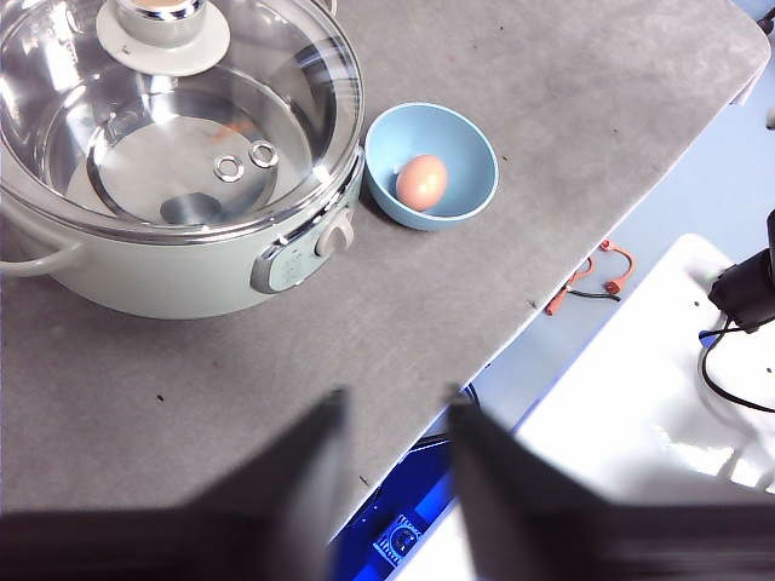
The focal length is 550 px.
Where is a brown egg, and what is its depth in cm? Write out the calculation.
Location: (422, 180)
Opposite edges: (396, 183), (447, 183)
Size in pixels = 447 - 396 = 51 px
Physical size: about 4.6 cm
Distance from the camera = focal length * physical size / size in pixels = 550 * 4.6 / 51 = 49.6 cm
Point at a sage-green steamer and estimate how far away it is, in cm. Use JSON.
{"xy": [159, 272], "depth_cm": 32.2}
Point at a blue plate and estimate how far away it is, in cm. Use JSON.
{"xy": [468, 151], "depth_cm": 49.2}
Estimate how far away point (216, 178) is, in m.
0.43
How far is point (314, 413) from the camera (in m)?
0.11
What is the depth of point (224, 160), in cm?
42.4
